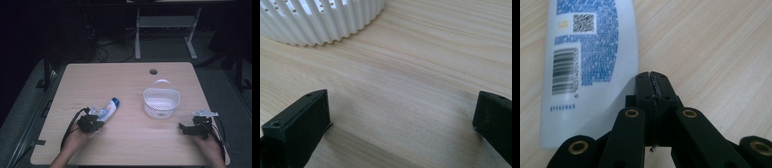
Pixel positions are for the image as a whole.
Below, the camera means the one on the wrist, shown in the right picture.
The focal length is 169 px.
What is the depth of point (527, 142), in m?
0.12
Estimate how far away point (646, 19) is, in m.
0.15
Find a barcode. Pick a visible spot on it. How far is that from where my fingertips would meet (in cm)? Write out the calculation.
Where the fingertips would meet: pixel (649, 86), depth ~ 11.4 cm
Barcode: pixel (564, 72), depth ~ 9.5 cm
Ahead = object depth - fingertip depth = 9.5 - 11.4 = -1.9 cm
Right of the fingertips ~ -5.0 cm
Down from the fingertips ~ -0.9 cm
Total distance = sqrt(ahead**2 + right**2 + down**2) = sqrt((-1.9)**2 + (-5.0)**2 + (-0.9)**2) = 5.4 cm
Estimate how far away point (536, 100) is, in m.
0.13
